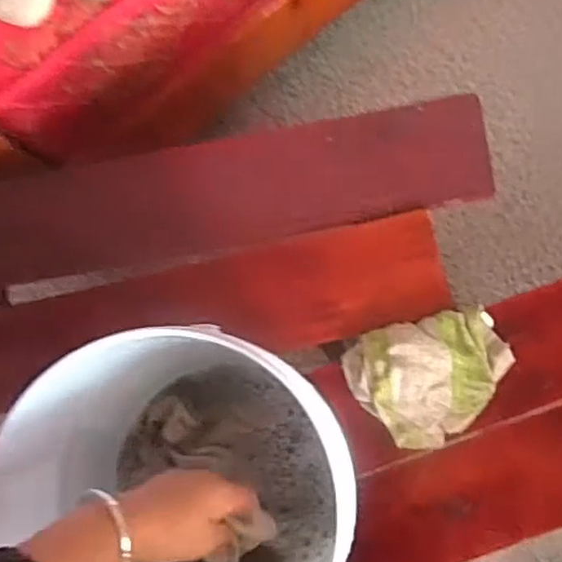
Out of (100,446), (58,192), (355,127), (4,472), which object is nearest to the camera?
(4,472)

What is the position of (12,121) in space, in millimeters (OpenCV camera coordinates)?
(-402, -236, 1073)

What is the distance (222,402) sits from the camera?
2.397 feet

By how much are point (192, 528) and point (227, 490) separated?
4.3 centimetres

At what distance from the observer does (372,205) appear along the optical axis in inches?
35.89

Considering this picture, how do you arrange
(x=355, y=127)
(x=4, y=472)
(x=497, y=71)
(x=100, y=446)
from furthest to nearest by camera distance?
1. (x=497, y=71)
2. (x=355, y=127)
3. (x=100, y=446)
4. (x=4, y=472)

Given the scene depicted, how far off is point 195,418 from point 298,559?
198mm

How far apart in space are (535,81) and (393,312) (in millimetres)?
806

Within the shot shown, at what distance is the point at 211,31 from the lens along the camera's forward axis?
1185 mm

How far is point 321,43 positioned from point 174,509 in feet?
4.106

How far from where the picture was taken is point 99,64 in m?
1.079

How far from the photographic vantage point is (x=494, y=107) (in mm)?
1429

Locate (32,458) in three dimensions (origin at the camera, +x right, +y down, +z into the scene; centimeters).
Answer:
(-21.1, 15.6, 57.2)

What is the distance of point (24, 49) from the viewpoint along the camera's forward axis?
1.051 m

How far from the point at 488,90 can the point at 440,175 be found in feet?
2.201

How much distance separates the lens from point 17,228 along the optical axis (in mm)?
1127

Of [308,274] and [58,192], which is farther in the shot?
[58,192]

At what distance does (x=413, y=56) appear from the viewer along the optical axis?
1.490m

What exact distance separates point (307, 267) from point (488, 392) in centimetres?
30.2

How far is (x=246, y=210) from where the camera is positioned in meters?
0.970

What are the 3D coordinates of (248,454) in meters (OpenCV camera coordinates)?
(-0.034, 0.200, 0.729)

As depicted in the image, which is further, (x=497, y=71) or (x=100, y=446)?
(x=497, y=71)
